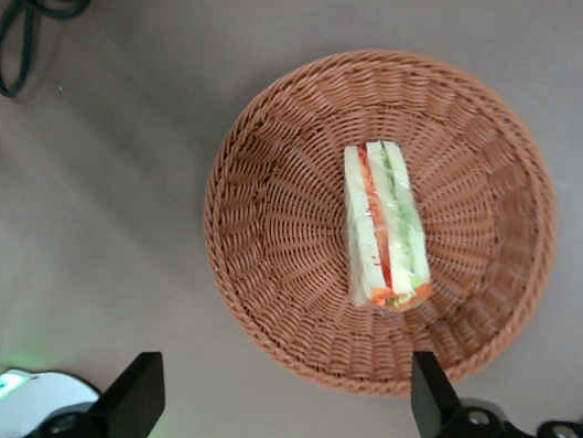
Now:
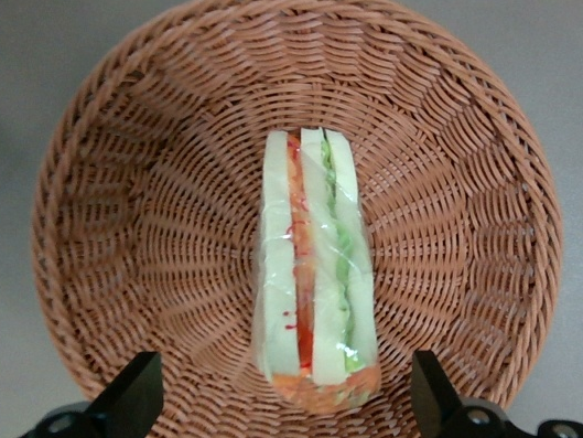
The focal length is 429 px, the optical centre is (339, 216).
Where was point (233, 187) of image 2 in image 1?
[323, 187]
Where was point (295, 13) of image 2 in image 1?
[355, 71]
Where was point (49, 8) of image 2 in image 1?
[191, 84]
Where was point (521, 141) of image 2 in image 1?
[517, 134]
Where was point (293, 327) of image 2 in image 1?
[379, 264]
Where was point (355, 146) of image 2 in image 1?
[404, 149]
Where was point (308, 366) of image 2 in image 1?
[389, 286]
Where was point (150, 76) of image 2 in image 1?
[266, 123]
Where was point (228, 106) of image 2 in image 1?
[314, 133]
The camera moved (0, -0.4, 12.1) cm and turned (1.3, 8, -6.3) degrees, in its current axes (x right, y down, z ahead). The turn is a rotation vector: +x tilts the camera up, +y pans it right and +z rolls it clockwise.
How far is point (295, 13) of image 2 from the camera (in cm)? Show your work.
Same point in image 1: (355, 71)
Lens distortion: small
Corrected for the turn = (355, 71) rotated by (-1.3, -8, 6.3) degrees = (310, 81)
Parallax in y = 81 - 13 = 68 px
Pixels from centre = 81 - 216 = -135 px
Depth = (focal length * move down - pixels from centre * move ahead) / parallax = (429 * (-0.4) - (-135) * 12.1) / 68 = (-171.6 - (-1633.5)) / 68 = 1461.9 / 68 = 21.5 cm
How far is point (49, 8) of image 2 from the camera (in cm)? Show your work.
Same point in image 1: (191, 84)
Lens distortion: small
Corrected for the turn = (191, 84) rotated by (-1.3, -8, 6.3) degrees = (138, 68)
Parallax in x = 138 - 49 = 89 px
Pixels from centre = 138 - 339 = -201 px
Depth = (focal length * move right - pixels from centre * move ahead) / parallax = (429 * 0 - (-201) * 12.1) / 89 = (0 - (-2432.1)) / 89 = 2432.1 / 89 = 27.3 cm
